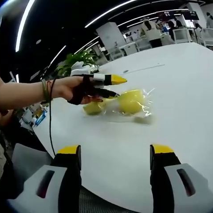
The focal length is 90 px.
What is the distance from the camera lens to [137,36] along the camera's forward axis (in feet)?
13.90

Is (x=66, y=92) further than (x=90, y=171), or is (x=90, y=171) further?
(x=66, y=92)

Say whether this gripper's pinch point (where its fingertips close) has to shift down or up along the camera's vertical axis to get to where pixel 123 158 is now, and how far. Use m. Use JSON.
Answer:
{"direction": "down", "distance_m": 0.059}

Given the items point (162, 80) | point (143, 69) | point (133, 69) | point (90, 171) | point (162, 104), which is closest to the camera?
point (90, 171)

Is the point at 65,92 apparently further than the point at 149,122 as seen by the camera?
Yes

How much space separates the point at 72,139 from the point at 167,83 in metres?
0.41

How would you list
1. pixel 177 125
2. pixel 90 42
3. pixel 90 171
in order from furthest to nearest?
pixel 90 42
pixel 90 171
pixel 177 125

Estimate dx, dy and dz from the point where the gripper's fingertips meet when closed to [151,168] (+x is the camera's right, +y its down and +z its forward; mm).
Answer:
(22, 10, -54)

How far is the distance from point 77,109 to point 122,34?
5.85m

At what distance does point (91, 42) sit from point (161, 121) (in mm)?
6247

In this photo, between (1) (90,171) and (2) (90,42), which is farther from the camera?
(2) (90,42)

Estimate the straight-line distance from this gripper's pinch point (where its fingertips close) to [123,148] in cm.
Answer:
8.5

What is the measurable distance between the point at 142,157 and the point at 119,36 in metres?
5.93

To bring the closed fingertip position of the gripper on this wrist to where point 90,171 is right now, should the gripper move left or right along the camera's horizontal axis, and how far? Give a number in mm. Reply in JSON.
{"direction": "left", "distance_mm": 67}

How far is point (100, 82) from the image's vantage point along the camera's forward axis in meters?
0.28

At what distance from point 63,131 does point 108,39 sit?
580.5 cm

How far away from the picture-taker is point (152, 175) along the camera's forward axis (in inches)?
2.51

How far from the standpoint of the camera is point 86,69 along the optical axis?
0.988ft

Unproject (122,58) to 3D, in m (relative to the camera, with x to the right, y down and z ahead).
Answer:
(0.182, -0.587, 1.025)

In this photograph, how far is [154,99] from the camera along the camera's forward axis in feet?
0.85

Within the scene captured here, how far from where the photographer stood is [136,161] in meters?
0.16

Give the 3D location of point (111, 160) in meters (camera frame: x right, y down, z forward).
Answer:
(0.009, 0.123, 0.190)

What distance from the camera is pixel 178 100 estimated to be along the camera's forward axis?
20.4 cm

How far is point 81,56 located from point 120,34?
5199 mm

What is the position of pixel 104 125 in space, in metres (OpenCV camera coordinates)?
(-0.008, 0.060, 0.297)

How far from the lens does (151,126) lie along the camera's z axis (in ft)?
0.66

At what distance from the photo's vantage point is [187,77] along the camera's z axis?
0.769ft
